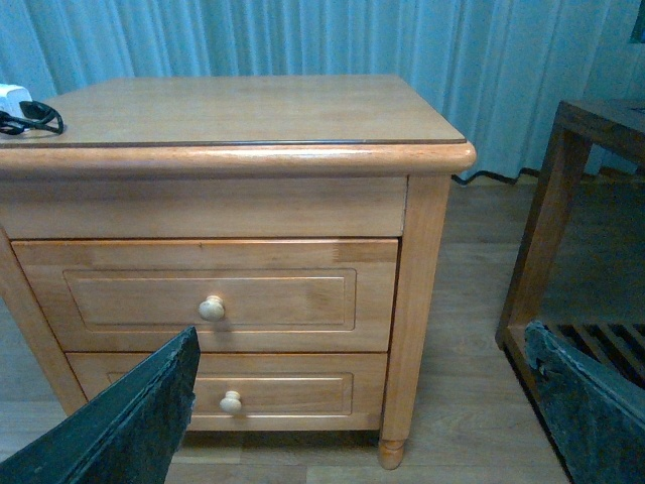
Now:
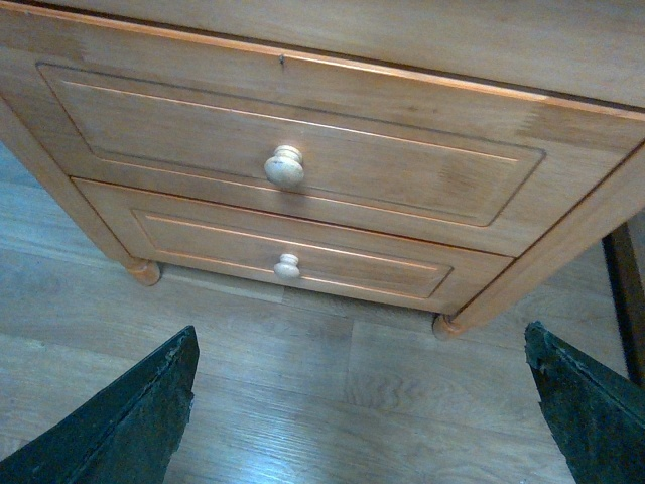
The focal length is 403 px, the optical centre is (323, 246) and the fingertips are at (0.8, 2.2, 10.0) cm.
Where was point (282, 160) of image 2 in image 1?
[208, 302]
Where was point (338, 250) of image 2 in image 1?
[266, 378]
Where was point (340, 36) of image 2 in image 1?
[226, 229]
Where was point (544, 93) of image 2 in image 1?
[336, 238]
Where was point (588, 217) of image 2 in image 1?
[407, 308]
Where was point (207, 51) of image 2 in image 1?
[161, 247]
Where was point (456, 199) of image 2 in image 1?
[324, 312]
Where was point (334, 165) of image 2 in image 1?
[243, 304]
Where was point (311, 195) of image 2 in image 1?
[235, 330]
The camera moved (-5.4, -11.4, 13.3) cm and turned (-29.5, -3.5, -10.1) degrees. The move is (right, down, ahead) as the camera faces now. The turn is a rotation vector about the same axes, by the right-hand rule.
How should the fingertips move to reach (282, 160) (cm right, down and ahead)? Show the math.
Match in image 1: (208, 302)
Lens distortion: small
Without the rotation = (208, 302) rotated by (29.5, 3.5, 10.1) degrees = (238, 67)
Shift in y = 67 - 160 = -93 px
Pixels from centre = 67 - 246 = -179 px
Depth = (focal length * move down - pixels from centre * move ahead) / shift = (403 * (-11.4) - (-179) * 13.3) / (-93) = (-4594.2 - (-2380.7)) / (-93) = -2213.5 / (-93) = 23.8 cm
Right of the camera = (x - centre x) * depth / focal length = (282 - 323) * 23.8 / 403 = -2.4 cm
Down from the camera = (y - centre y) * depth / focal length = (160 - 246) * 23.8 / 403 = -5.1 cm
Offset = (right, down, depth) - fingertips = (-2.4, -5.1, 23.8) - (0.8, 2.2, 10.0) = (-3.2, -7.3, 13.8) cm
Between the fingers? no
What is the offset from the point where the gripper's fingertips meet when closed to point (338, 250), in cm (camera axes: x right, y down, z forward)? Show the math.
Match in image 1: (266, 378)
Lens distortion: small
Without the rotation = (266, 378) rotated by (29.5, 3.5, 10.1) degrees = (289, 156)
Shift in y = 156 - 250 = -94 px
Pixels from centre = 156 - 246 = -90 px
Depth = (focal length * move down - pixels from centre * move ahead) / shift = (403 * (-11.4) - (-90) * 13.3) / (-94) = (-4594.2 - (-1197)) / (-94) = -3397.2 / (-94) = 36.1 cm
Right of the camera = (x - centre x) * depth / focal length = (338 - 323) * 36.1 / 403 = 1.3 cm
Down from the camera = (y - centre y) * depth / focal length = (250 - 246) * 36.1 / 403 = 0.4 cm
Offset = (right, down, depth) - fingertips = (1.3, 0.4, 36.1) - (0.8, 2.2, 10.0) = (0.5, -1.8, 26.1) cm
Between the fingers? no
